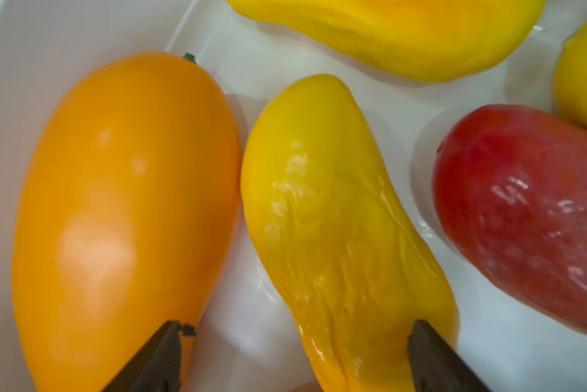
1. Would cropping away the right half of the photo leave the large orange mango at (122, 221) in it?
yes
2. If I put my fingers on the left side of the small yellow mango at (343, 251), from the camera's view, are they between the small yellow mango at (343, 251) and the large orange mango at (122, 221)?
yes
